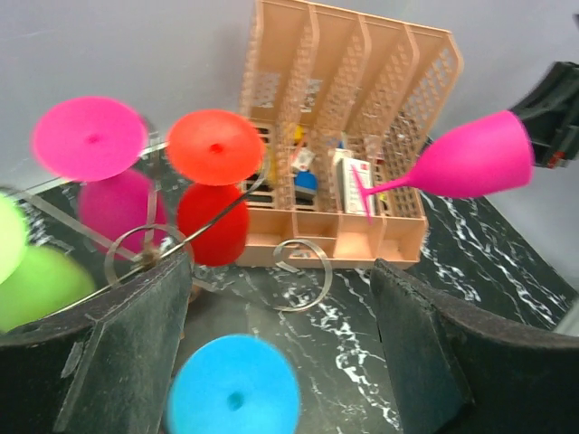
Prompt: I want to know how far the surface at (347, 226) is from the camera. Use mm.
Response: 629 mm.

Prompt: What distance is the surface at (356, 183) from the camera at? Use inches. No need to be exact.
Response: Depth: 24 in.

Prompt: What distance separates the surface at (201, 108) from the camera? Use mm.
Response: About 695 mm from the camera.

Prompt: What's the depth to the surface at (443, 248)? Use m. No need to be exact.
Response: Its depth is about 0.72 m.

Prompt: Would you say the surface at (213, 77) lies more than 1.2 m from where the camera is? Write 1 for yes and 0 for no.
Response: 0

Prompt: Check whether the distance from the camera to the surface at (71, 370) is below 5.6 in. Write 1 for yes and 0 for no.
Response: 1

